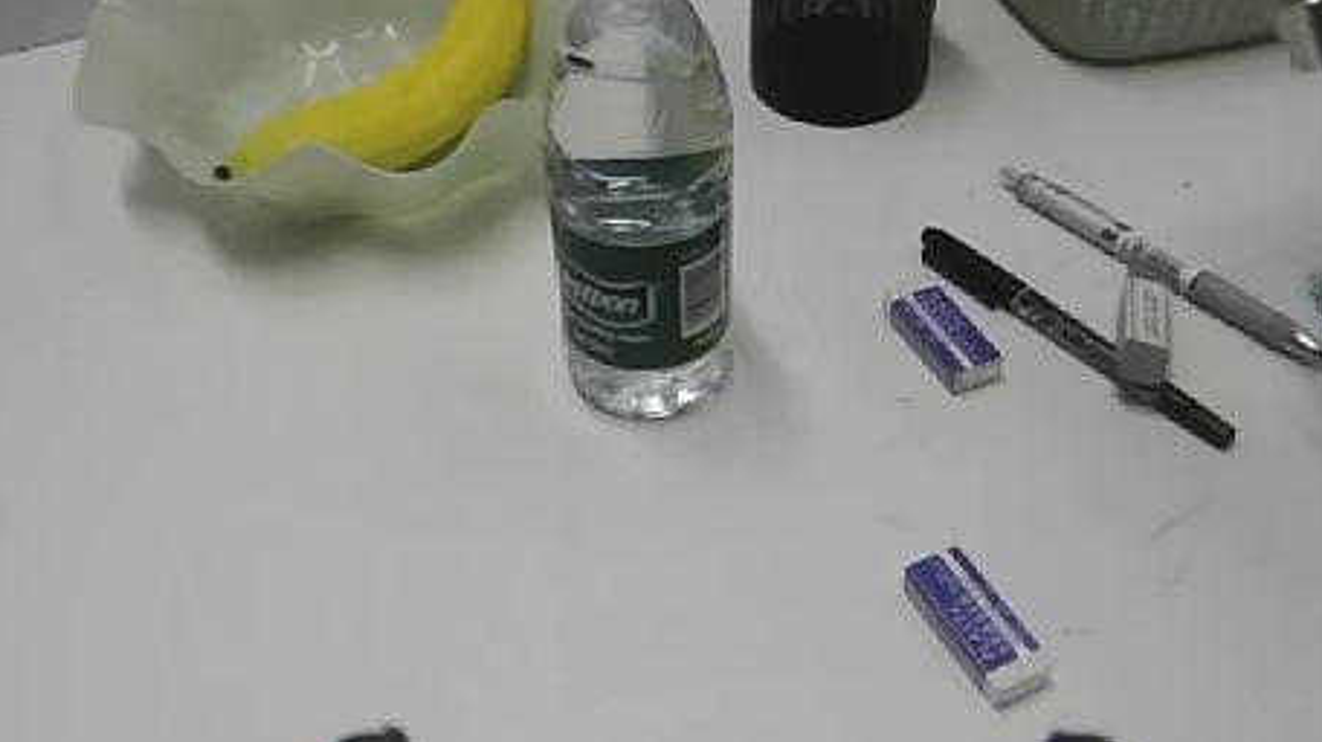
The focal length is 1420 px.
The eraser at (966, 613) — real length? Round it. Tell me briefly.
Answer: My estimate is 5 centimeters.
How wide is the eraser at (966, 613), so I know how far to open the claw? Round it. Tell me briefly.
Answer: Looks like 2 centimeters.
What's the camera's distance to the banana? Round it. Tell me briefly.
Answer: The banana sits about 56 centimeters away.
